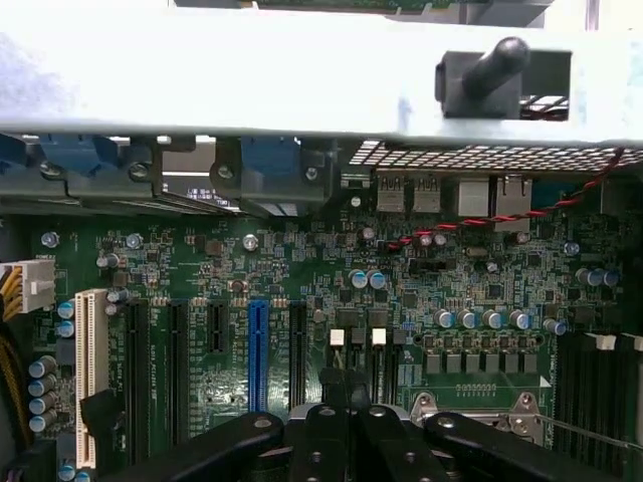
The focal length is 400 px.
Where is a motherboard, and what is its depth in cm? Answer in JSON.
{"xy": [231, 310], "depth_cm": 20.4}
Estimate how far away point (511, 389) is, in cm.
21.2
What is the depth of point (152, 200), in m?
0.10
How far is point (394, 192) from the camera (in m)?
0.19
